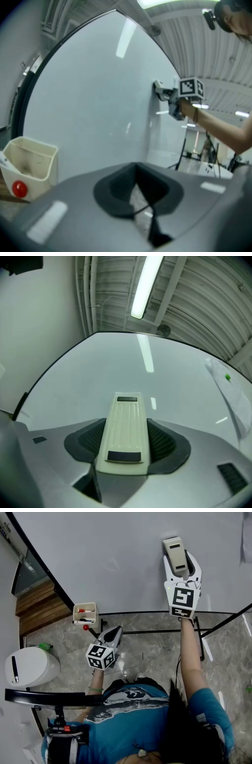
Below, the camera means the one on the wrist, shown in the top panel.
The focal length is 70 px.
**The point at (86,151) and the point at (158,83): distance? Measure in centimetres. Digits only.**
41.0

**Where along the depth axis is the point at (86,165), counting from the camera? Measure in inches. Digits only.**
8.4

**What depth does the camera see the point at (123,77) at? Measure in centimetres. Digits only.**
25.2

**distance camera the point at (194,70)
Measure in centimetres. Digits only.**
114.8

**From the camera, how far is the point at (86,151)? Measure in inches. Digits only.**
8.4

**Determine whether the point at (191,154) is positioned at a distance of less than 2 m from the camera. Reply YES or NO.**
NO

